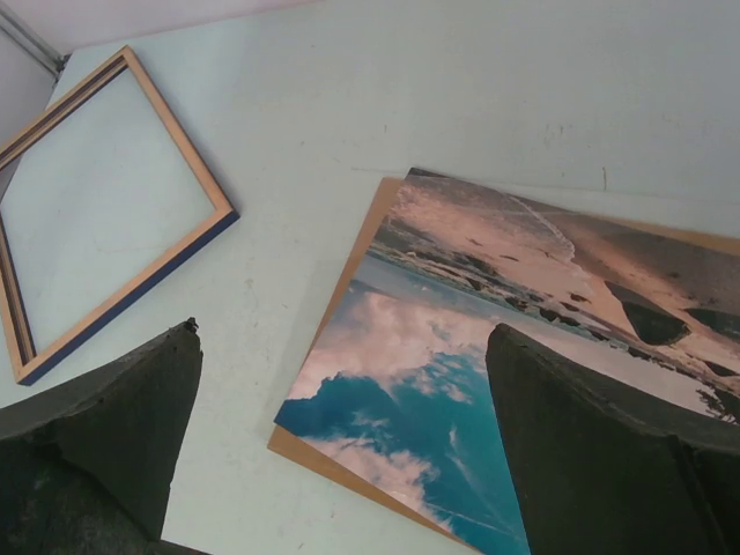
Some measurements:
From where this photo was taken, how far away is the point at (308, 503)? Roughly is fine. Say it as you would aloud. seventeen inches
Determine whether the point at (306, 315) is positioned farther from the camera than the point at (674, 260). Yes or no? yes
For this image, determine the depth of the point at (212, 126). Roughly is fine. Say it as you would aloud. twenty-six inches
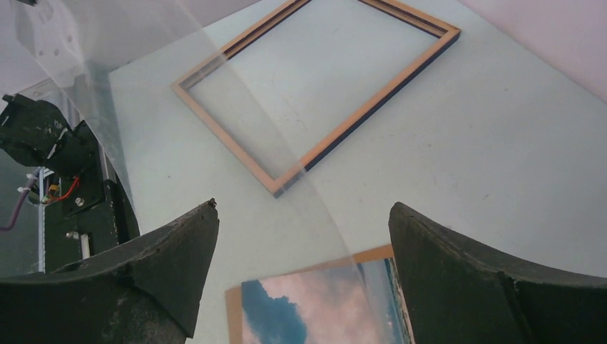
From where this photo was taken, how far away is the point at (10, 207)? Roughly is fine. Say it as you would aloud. twenty-one inches
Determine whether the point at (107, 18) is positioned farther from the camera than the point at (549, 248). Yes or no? yes
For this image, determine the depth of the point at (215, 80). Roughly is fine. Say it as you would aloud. twenty-four inches
